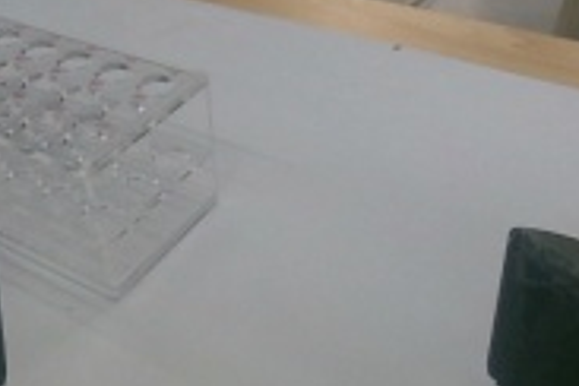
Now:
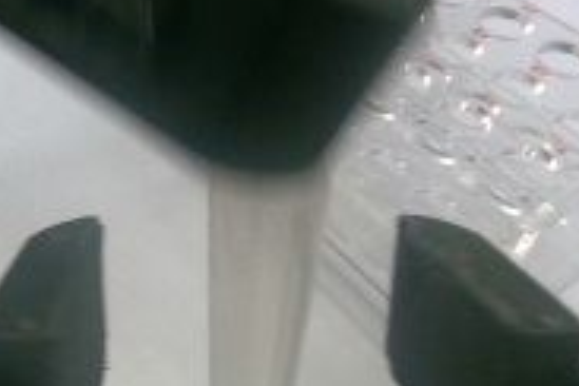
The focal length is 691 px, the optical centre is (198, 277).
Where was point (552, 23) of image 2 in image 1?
[109, 54]
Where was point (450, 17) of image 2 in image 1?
[39, 66]
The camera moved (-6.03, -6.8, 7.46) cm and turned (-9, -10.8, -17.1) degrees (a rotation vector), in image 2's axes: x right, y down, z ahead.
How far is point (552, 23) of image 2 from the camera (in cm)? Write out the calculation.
Match in image 1: (109, 54)
Lens distortion: small
With the camera's turn undone = (109, 54) rotated by (9, 10.8, 17.1) degrees = (328, -71)
Parallax in x = 328 - 552 = -224 px
Pixels from centre = 328 - 198 = 130 px
Depth = (focal length * move right - pixels from centre * move ahead) / parallax = (691 * (-6.03) - 130 * 7.46) / (-224) = (-4166.73 - 969.8) / (-224) = -5136.53 / (-224) = 22.9 cm
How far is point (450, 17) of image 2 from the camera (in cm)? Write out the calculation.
Match in image 1: (39, 66)
Lens distortion: small
With the camera's turn undone = (39, 66) rotated by (9, 10.8, 17.1) degrees = (253, -74)
Parallax in x = 253 - 450 = -197 px
Pixels from centre = 253 - 198 = 55 px
Depth = (focal length * move right - pixels from centre * move ahead) / parallax = (691 * (-6.03) - 55 * 7.46) / (-197) = (-4166.73 - 410.3) / (-197) = -4577.03 / (-197) = 23.2 cm
